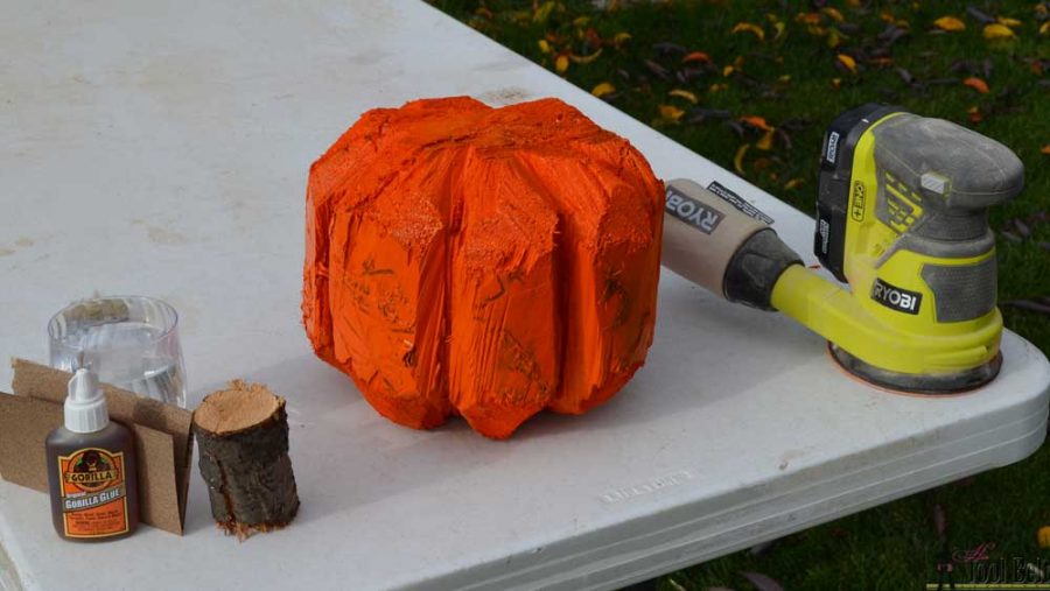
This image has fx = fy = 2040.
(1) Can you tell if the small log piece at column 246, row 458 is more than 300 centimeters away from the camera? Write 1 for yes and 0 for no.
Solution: 0
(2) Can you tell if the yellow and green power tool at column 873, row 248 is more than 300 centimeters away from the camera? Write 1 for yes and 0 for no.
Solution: 0
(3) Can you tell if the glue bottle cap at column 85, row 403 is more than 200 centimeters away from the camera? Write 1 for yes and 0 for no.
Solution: 0
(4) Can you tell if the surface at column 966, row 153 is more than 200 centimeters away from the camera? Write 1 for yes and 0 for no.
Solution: 0
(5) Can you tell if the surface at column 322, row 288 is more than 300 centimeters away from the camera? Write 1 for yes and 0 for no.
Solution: 0
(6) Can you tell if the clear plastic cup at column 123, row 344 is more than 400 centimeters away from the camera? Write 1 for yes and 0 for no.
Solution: 0
